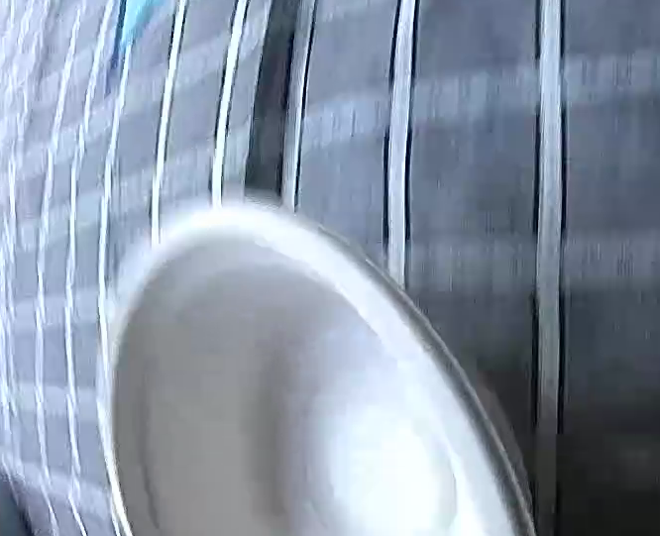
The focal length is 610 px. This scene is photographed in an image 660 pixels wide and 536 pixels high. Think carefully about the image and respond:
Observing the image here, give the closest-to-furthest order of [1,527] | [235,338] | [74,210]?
[235,338]
[74,210]
[1,527]

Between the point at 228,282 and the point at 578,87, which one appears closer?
the point at 578,87

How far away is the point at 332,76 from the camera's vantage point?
16.0cm

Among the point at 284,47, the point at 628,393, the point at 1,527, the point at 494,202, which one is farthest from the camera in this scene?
the point at 1,527

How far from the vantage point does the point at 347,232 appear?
0.151 metres

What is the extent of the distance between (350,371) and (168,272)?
0.048 m

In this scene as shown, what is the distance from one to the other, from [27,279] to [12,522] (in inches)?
5.62

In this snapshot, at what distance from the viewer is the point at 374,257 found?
0.145 meters

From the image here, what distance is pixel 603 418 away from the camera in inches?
4.17

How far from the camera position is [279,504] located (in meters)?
0.154

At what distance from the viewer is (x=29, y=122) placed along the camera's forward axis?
12.32 inches

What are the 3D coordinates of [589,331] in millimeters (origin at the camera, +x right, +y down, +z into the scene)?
(49, 11, 110)

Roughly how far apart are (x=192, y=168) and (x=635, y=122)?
0.136m

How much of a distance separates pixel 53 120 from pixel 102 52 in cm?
5.0

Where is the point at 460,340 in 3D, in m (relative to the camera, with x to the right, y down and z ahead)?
(0.028, 0.015, 0.128)

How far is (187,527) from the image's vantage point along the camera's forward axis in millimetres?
157

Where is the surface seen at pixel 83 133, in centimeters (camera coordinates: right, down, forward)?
(-11.4, -6.4, 25.8)

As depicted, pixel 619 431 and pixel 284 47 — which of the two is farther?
pixel 284 47

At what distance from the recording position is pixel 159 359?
0.501ft

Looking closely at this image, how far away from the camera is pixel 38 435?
27.4cm

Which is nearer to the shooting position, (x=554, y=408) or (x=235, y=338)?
(x=554, y=408)

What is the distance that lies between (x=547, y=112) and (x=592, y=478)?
76mm
